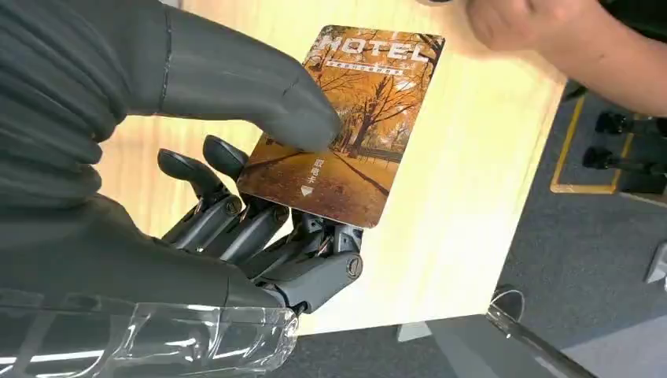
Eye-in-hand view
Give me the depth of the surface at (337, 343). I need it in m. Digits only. 1.39
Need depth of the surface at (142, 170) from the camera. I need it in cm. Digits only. 23
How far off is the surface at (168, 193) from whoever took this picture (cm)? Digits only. 24
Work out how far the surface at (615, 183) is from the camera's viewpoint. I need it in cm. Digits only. 202
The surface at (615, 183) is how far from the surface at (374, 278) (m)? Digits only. 2.34
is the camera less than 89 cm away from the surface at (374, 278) Yes
